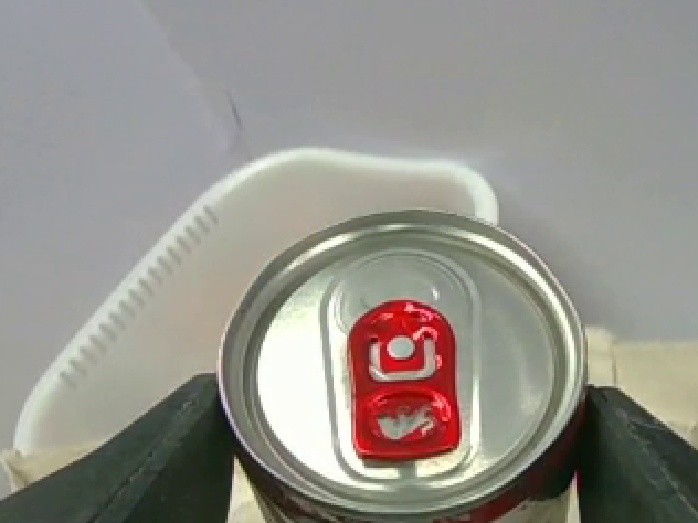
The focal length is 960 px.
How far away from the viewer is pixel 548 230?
0.679 metres

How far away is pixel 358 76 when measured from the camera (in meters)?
0.691

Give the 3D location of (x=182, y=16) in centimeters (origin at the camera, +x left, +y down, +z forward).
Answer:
(13.2, -19.6, 78.8)

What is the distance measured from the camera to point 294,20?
2.255 ft

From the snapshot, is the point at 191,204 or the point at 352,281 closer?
the point at 352,281

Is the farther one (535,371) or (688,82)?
(688,82)

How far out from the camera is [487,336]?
131 millimetres

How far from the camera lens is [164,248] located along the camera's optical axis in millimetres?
785

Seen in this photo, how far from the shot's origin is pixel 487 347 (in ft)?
0.426

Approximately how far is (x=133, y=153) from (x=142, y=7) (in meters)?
0.120

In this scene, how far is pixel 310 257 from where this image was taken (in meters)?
0.141

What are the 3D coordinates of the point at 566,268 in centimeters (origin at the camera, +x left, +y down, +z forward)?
(-16.2, 0.5, 70.1)

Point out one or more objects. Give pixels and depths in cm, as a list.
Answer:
- blue-silver can (409,420): 12.5 cm

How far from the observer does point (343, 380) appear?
0.130 meters

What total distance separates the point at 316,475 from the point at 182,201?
30.64 inches

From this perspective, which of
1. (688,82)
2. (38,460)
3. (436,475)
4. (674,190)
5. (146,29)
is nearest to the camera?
(436,475)

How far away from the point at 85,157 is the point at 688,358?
60.1 centimetres
